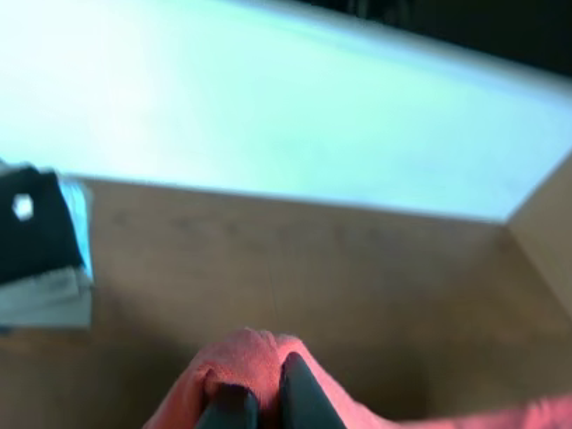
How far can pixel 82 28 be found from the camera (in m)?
0.64

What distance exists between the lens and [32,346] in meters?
0.59

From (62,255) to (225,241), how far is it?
0.30 m

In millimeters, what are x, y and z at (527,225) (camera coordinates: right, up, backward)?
(622, -27, -1191)

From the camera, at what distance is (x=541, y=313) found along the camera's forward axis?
1024 millimetres

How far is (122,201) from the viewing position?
2.739 ft

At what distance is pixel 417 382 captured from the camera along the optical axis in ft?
2.54

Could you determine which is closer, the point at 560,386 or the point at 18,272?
the point at 18,272

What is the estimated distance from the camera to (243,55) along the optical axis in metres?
0.72

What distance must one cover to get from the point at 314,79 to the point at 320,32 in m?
0.08

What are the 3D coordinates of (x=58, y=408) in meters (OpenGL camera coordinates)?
(-0.284, -0.242, -0.553)

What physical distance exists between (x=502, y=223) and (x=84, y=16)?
109.8cm

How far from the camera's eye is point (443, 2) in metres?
0.85

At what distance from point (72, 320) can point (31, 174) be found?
224mm

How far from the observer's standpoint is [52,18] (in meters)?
0.62

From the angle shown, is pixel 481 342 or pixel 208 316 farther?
pixel 481 342

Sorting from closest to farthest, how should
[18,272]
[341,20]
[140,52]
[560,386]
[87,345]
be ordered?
[18,272] → [87,345] → [140,52] → [341,20] → [560,386]

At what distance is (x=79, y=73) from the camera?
685 mm

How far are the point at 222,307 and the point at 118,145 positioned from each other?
0.34 meters

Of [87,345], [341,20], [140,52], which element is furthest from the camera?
[341,20]

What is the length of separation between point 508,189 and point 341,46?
61.9 centimetres

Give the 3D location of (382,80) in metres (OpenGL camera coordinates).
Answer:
(0.170, 0.239, -0.817)
